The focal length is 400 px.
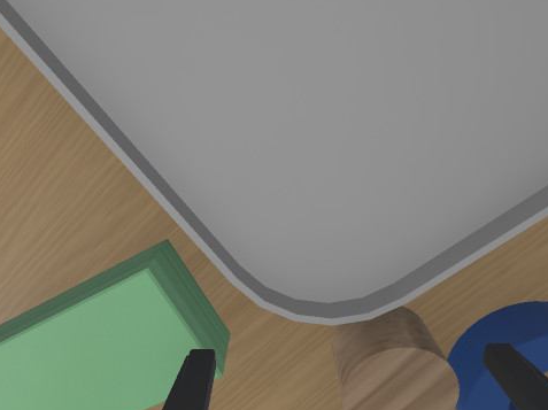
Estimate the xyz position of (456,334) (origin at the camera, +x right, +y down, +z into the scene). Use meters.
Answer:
(0.069, 0.050, 0.151)

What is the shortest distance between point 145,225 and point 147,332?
36 millimetres

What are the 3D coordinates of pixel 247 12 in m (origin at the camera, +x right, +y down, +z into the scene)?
(-0.008, -0.055, 0.115)

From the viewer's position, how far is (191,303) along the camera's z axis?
13.1 cm

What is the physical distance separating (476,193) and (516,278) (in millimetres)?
39

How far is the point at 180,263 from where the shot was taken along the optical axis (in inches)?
5.44

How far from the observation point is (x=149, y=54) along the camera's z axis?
118 mm

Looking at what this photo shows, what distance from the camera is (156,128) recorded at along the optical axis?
0.124 metres

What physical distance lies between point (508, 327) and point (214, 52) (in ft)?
0.440

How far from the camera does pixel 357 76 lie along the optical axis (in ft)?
0.394

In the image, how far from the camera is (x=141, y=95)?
0.122 m

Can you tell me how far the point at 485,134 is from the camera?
12.5cm

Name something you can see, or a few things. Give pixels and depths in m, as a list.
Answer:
- box [85,356]: 0.124 m
- cylinder [393,376]: 0.125 m

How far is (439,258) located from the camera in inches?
5.32

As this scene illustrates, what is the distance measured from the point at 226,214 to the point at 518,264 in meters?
0.105
